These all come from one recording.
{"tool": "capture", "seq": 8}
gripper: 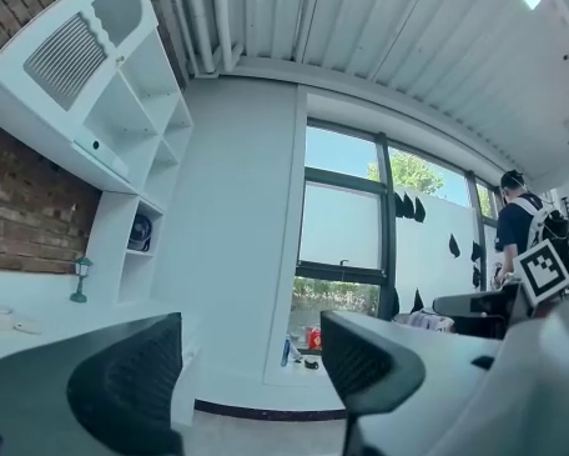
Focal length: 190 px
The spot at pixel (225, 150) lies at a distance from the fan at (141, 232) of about 0.860m.
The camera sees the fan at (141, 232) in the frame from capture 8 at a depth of 0.786m.
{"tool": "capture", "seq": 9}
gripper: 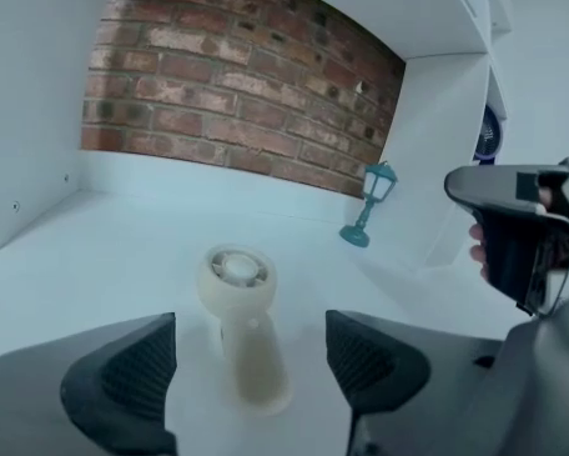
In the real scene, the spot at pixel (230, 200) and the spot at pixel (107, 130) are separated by 0.332m, point to point.
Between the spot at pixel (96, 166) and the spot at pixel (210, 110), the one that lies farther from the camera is the spot at pixel (210, 110).
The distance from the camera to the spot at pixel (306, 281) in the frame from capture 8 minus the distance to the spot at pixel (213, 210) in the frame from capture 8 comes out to 0.347m.
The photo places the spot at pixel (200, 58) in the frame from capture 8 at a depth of 1.149m.
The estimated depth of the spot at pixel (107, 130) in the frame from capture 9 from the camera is 0.277m.
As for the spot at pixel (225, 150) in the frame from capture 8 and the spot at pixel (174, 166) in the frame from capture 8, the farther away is the spot at pixel (225, 150) in the frame from capture 8.
